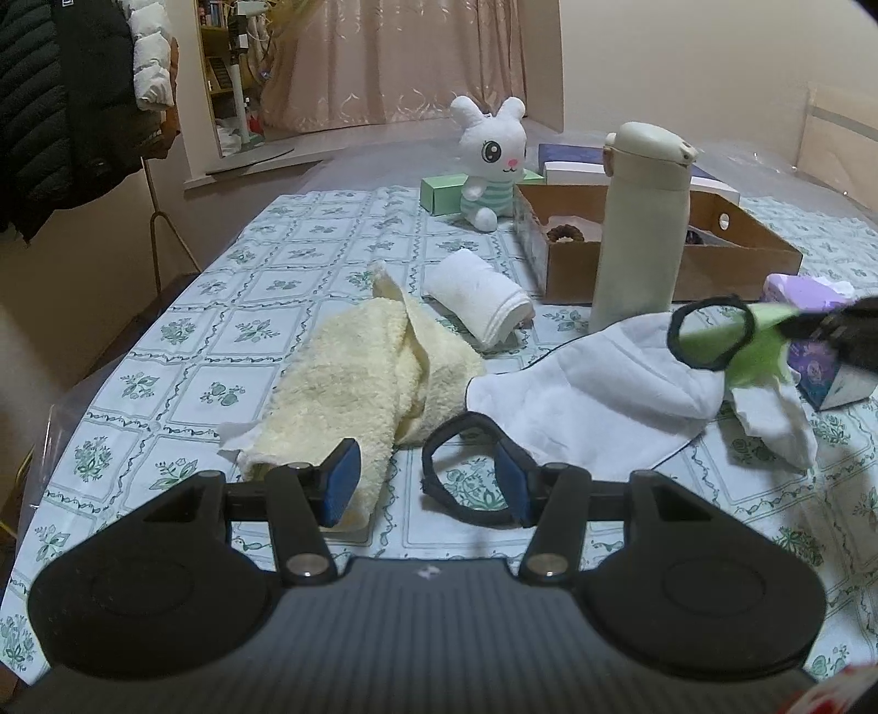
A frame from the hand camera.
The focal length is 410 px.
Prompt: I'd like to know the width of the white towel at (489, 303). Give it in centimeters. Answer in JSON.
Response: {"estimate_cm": 5.0}

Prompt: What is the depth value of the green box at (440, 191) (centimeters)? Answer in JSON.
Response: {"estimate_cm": 58.5}

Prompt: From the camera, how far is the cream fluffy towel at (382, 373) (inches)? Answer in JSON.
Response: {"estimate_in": 9.0}

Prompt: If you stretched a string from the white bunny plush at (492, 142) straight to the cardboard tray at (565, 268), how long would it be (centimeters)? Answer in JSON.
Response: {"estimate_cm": 22.7}

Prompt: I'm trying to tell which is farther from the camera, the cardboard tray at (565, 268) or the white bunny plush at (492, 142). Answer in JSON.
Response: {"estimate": "white bunny plush"}

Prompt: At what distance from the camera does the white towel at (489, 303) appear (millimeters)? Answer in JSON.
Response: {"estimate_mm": 316}

